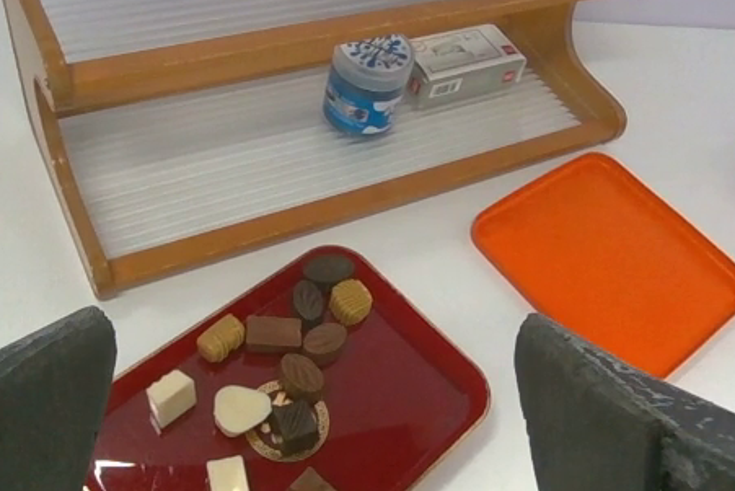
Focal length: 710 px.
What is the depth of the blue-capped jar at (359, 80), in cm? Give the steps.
Physical size ≈ 6.0 cm
Opposite edges: (330, 73), (403, 91)
Size in pixels = √((403 - 330)² + (91 - 73)²) = 75 px
Distance = focal length × physical size / size in pixels = 710 × 6.0 / 75 = 56.8 cm
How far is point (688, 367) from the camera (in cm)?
53.1
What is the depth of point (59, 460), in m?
0.121
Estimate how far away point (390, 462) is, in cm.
44.1
